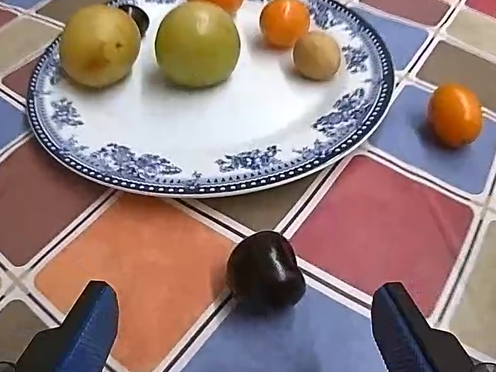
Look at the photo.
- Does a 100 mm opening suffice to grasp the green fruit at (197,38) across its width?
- Yes.
